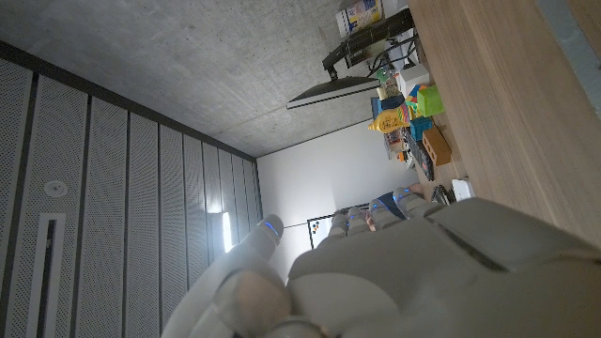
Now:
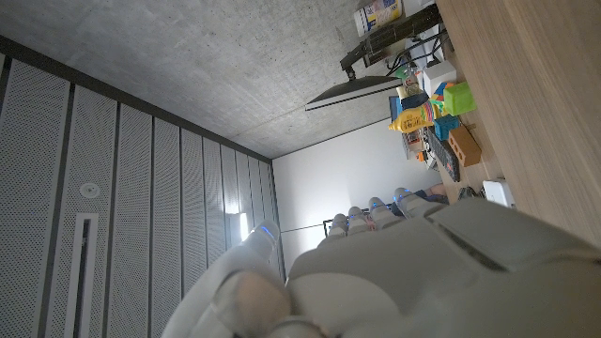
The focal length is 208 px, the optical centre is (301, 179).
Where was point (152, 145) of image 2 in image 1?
[127, 142]
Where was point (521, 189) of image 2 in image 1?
[481, 187]
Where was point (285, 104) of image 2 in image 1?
[269, 102]
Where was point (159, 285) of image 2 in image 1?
[134, 288]
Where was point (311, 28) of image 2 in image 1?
[294, 27]
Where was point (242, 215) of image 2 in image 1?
[225, 214]
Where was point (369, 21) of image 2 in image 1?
[351, 22]
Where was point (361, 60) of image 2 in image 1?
[342, 60]
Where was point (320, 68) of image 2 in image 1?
[304, 67]
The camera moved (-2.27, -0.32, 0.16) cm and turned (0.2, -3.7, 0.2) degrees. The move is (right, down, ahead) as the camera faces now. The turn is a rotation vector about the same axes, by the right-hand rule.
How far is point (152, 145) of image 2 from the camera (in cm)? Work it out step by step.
Match in image 1: (127, 142)
Lens distortion: small
Without the rotation = (127, 142) rotated by (-0.2, 3.7, -0.2) degrees = (149, 145)
Disparity in x = 149 − 152 = -3 px, too small to triangulate
Depth ≈ 138.4 cm
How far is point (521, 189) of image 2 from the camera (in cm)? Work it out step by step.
Match in image 1: (481, 187)
Lens distortion: small
Without the rotation = (481, 187) rotated by (-0.2, 3.7, -0.2) degrees = (506, 188)
Disparity in x = 506 − 521 = -15 px
Pixels from centre = 506 − 301 = 205 px
Depth = (focal length × move right − pixels from centre × move ahead) ÷ disparity = (208 × (-2.27) − 205 × 0.16) ÷ (-15) = (-472.16 − 32.8) ÷ (-15) = -504.96 ÷ (-15) = 33.7 cm
